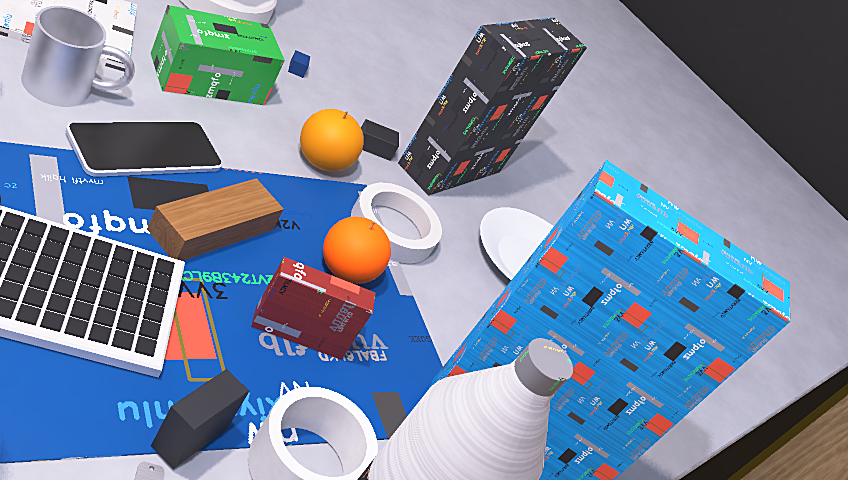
depth of the block at (214,219)
A rough figure will do.
0.89 m
Give the depth of the box at (628,322) relative to the camera. A rough figure will do.
0.75 m
How far away from the viewer does the mug at (68,64) sit? A rough figure will do.
0.91 m
The spot at pixel (350,231) and the spot at pixel (594,218): which is further from the camera?
the spot at pixel (350,231)
Give the depth of the spot at pixel (596,406) relative to the camera. A rough figure will do.
0.80 m
Could you estimate how much farther the spot at pixel (250,131) is from the camera than the spot at pixel (68,75)? A rough figure will do.
0.14 m
Find the distance between the spot at pixel (14,267) and the camera. A rough figure will do.
0.76 m
what's the real distance the block at (214,219) to the box at (628,322)
A rough figure will do.
0.40 m
